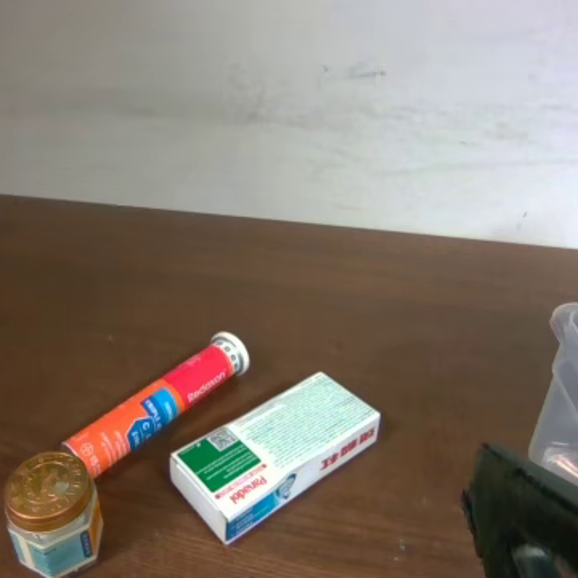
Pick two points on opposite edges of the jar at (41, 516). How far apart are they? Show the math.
True size ≈ 4.0 cm
Edge pixels: (8, 524), (98, 504)
Size in pixels = sqrt((98 - 8)^2 + (524 - 504)^2) = 92 px
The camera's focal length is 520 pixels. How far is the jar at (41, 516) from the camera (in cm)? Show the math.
Distance = focal length * true size / size in pixels = 520 * 4.0 / 92 = 22.6 cm
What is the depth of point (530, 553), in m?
0.08
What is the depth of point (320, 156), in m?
0.59
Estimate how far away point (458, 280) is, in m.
0.51
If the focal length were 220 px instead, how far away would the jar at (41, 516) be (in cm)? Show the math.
Distance = focal length * true size / size in pixels = 220 * 4.0 / 92 = 9.6 cm
